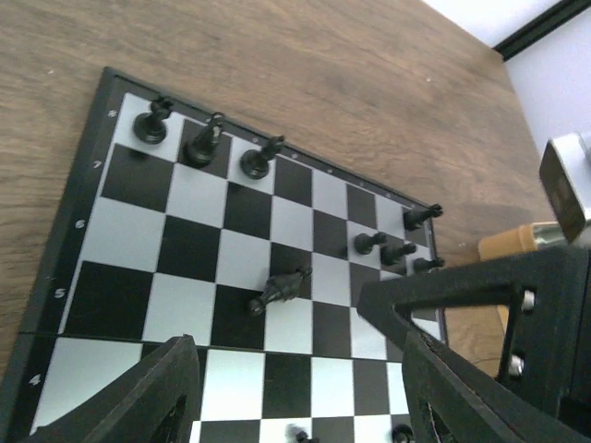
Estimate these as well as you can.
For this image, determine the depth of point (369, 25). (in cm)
The camera is 42.4cm from point (369, 25).
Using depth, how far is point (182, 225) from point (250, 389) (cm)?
It comes to 9.2cm.
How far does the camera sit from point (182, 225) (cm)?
I'd estimate 19.1cm.
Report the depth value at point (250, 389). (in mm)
I'd say 183mm.
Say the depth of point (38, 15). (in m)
About 0.200m from the camera.
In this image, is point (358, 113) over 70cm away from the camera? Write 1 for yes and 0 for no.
0
